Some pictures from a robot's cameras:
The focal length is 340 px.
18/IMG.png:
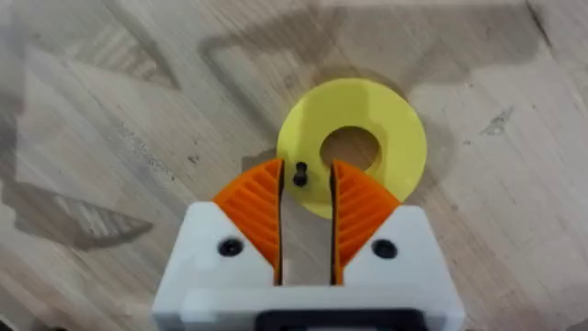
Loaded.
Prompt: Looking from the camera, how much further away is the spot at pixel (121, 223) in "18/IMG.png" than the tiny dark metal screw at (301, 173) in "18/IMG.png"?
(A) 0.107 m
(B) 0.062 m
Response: (B)

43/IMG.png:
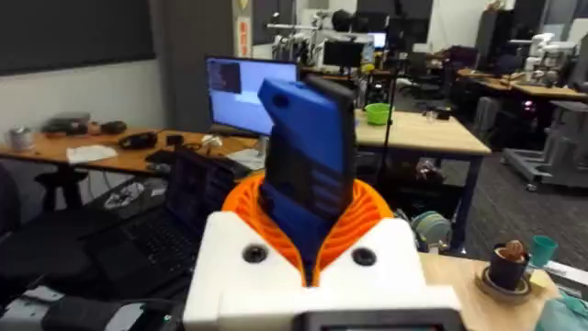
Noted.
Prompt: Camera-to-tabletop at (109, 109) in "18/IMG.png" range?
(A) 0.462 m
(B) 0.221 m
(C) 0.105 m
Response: (B)

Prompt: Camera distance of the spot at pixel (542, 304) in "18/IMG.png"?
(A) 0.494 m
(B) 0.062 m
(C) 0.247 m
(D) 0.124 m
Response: (C)

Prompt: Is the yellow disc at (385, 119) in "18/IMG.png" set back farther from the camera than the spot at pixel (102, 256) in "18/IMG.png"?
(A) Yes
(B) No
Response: (B)

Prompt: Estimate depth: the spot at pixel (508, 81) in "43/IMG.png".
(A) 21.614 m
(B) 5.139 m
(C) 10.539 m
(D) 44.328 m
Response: (B)

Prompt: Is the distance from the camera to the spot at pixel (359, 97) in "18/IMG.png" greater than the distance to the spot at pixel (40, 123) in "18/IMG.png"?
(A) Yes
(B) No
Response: (B)

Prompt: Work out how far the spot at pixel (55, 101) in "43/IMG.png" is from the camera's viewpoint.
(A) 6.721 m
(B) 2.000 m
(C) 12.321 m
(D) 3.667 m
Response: (B)

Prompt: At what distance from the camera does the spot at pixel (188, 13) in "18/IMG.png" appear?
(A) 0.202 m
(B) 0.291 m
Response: (A)

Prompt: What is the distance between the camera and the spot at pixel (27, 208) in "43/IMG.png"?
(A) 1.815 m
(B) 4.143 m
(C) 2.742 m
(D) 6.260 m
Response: (A)

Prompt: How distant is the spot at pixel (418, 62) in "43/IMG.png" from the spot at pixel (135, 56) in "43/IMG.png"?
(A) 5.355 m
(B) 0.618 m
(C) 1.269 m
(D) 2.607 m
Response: (A)

